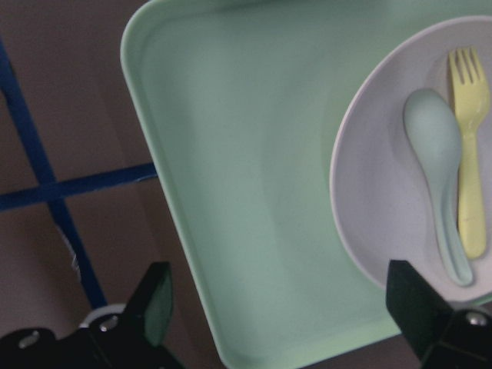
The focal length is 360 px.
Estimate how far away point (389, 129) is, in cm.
23.6
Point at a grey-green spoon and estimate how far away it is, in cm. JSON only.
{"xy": [431, 126], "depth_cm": 23.0}
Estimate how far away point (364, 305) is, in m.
0.28
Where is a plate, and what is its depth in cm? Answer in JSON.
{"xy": [380, 194], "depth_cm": 24.7}
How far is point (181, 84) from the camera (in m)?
0.21
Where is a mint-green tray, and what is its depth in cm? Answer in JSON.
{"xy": [243, 88], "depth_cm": 21.8}
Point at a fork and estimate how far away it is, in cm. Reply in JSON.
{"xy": [470, 86], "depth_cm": 23.0}
